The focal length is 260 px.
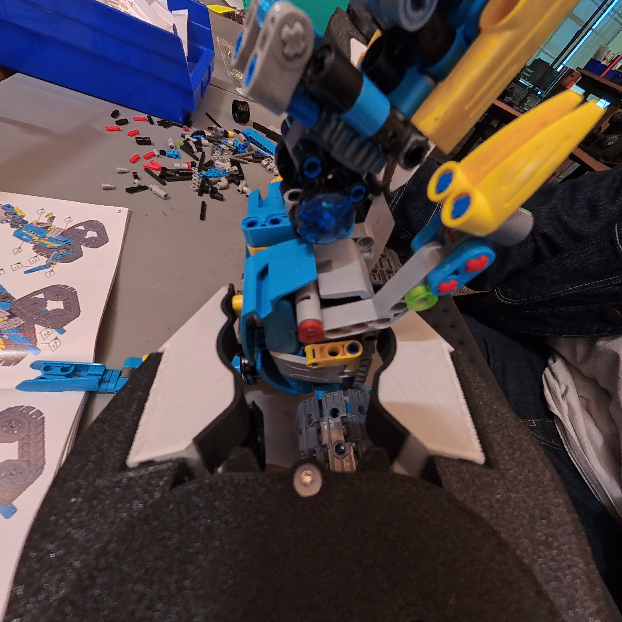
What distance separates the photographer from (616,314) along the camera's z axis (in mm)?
314

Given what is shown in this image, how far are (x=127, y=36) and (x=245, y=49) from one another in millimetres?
420

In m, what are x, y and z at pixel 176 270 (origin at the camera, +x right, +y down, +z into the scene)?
(-0.128, -0.039, 0.248)

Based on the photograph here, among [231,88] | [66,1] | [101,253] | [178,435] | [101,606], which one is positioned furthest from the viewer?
[231,88]

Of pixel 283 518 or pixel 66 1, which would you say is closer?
pixel 283 518

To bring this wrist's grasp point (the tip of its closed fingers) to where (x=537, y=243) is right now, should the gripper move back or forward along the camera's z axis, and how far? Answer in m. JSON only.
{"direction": "forward", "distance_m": 0.202}

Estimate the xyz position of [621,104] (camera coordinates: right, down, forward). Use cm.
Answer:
(343.9, -228.1, 288.7)

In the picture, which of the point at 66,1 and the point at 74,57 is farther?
the point at 74,57

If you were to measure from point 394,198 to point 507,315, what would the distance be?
275mm

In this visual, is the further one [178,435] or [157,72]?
[157,72]

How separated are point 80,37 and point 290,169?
444 mm

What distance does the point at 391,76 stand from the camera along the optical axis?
0.206 feet

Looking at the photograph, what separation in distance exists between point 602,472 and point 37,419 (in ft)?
1.933

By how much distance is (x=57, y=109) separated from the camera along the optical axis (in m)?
0.318

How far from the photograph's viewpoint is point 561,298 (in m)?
0.345

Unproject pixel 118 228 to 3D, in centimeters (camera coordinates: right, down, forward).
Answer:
(-18.4, -7.9, 25.0)

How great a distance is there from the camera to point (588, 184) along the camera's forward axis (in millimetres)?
327

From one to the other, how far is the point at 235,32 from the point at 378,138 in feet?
3.587

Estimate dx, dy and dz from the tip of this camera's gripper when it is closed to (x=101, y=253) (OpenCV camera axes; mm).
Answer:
(-184, -36, 77)

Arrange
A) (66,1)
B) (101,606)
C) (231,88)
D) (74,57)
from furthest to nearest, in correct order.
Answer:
(231,88), (74,57), (66,1), (101,606)

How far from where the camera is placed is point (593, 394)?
38.3 centimetres

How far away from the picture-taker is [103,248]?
23.2 cm

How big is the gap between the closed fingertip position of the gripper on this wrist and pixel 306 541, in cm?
12.1

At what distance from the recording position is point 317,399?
0.142 metres

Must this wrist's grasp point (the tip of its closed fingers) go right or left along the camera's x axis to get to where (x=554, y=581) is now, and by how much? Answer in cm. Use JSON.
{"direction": "right", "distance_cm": 4.0}

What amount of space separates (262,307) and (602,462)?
0.521m

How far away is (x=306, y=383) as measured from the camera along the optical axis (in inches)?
5.44
